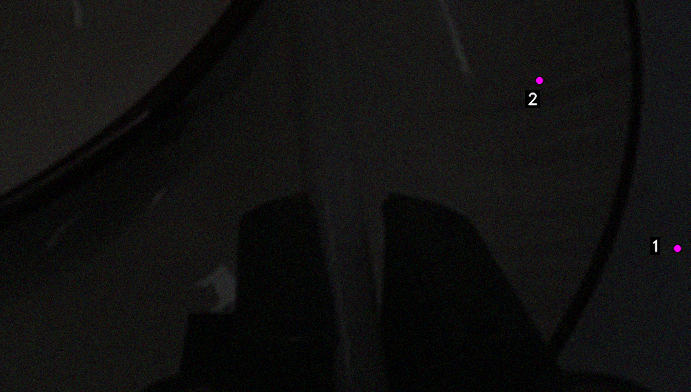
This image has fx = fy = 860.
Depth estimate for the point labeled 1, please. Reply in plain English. Maybe 6.0 inches.
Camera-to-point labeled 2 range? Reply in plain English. It's about 5.4 inches away.
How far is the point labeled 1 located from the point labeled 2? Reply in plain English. About 1.6 inches apart.
